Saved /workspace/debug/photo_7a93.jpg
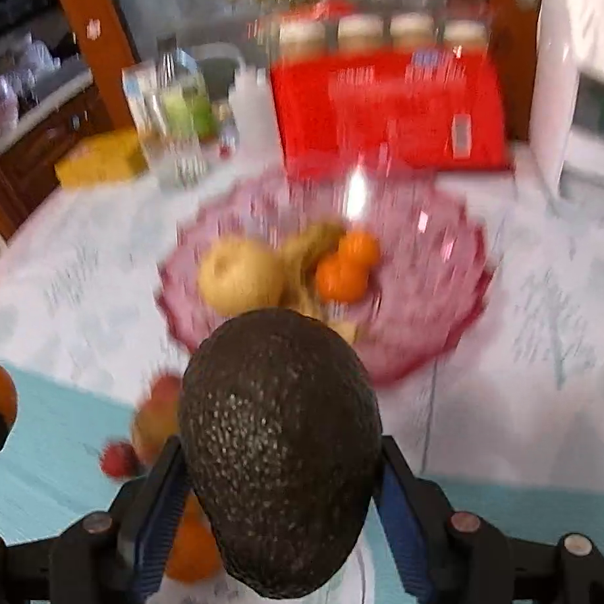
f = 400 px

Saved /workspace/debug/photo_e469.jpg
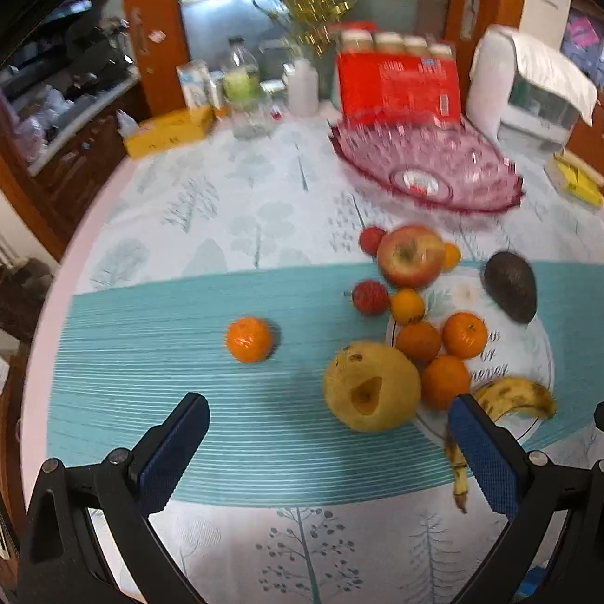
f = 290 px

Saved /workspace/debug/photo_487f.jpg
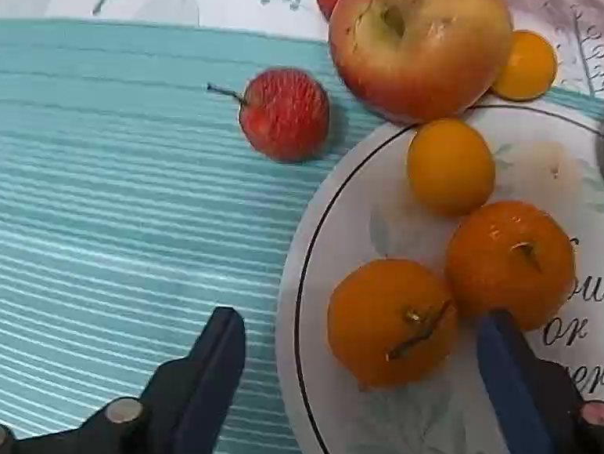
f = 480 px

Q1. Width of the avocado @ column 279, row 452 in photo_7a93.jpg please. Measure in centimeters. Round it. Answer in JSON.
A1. {"result_cm": 5}

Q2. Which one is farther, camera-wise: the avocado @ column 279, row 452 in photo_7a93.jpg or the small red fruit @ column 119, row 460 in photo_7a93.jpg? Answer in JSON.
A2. {"result": "small red fruit"}

